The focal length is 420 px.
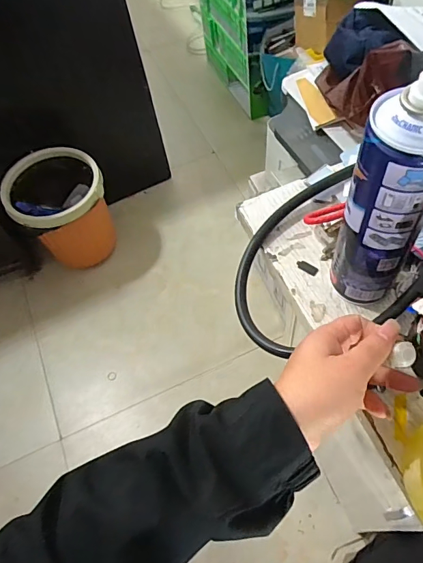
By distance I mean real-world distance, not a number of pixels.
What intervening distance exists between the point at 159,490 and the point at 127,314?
1067 mm

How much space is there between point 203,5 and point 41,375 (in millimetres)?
1546

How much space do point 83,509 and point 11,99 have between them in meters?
1.265

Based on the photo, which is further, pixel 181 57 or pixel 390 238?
pixel 181 57

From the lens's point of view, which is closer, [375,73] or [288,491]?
[288,491]

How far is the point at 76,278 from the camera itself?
1.391 m

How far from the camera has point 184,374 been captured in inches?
49.95

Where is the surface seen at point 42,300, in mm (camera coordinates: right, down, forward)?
(-532, 62, 1369)

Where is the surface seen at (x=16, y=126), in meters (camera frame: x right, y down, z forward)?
(-0.563, -0.446, 1.272)

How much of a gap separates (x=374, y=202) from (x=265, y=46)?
52.74 inches

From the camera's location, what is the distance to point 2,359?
1.268 metres

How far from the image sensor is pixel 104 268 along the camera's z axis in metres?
1.418

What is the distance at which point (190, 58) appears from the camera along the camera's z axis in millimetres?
2038

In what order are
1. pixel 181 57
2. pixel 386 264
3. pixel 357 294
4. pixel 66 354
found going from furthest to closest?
1. pixel 181 57
2. pixel 66 354
3. pixel 357 294
4. pixel 386 264

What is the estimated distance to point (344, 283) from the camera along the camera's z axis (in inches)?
16.03

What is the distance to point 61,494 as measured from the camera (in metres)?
0.294

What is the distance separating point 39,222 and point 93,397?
1.634 feet

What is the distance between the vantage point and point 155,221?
154.7cm

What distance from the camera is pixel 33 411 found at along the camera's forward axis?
3.862 feet

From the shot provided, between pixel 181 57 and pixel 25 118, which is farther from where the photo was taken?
pixel 181 57

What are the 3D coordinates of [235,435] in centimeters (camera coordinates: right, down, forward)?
(1.6, 10.0, 27.1)

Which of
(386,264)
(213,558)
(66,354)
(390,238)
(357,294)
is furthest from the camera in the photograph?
(66,354)

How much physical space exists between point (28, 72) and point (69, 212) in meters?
0.417
